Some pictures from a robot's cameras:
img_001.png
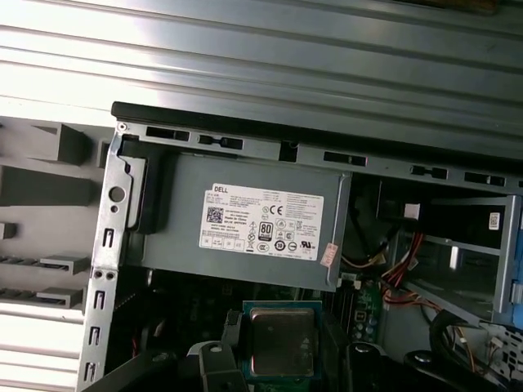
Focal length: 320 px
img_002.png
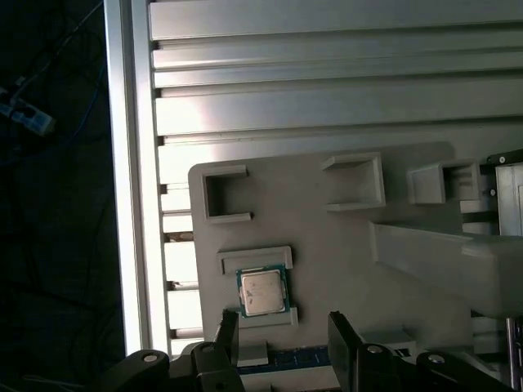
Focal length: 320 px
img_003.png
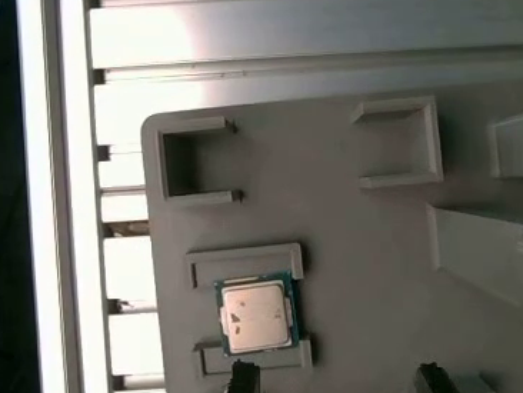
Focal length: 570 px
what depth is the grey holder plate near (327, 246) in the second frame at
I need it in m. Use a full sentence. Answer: The grey holder plate near (327, 246) in the second frame appears at a camera distance of 0.260 m.
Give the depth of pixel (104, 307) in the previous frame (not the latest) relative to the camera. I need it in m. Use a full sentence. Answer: From the lens, pixel (104, 307) in the previous frame (not the latest) is about 1.068 m away.
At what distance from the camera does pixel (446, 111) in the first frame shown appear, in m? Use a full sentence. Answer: Pixel (446, 111) in the first frame shown is at a depth of 0.377 m.
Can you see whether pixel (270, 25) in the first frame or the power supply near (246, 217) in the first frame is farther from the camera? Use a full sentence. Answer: Seen from the camera, of pixel (270, 25) in the first frame and the power supply near (246, 217) in the first frame the further one is pixel (270, 25) in the first frame.
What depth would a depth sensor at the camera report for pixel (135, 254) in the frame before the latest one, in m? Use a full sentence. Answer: Along the camera's viewing axis, pixel (135, 254) in the frame before the latest one is 0.263 m out.
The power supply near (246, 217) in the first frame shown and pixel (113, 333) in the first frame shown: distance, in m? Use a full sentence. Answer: The direct distance between the power supply near (246, 217) in the first frame shown and pixel (113, 333) in the first frame shown works out to 0.110 m.
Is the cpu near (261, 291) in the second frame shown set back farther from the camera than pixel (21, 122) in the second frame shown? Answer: no
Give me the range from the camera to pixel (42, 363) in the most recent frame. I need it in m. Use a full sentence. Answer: From where the picture was taken, pixel (42, 363) in the most recent frame is about 0.303 m away.
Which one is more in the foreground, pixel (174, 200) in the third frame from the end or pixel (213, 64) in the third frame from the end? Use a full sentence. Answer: Weighing pixel (174, 200) in the third frame from the end against pixel (213, 64) in the third frame from the end for camera distance, the nearer is pixel (174, 200) in the third frame from the end.
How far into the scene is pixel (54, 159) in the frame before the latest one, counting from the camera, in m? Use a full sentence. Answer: In camera coordinates, pixel (54, 159) in the frame before the latest one has a depth of 1.072 m.
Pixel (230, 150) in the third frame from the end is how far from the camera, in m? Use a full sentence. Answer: From the look of it, pixel (230, 150) in the third frame from the end is 0.202 m from the camera.
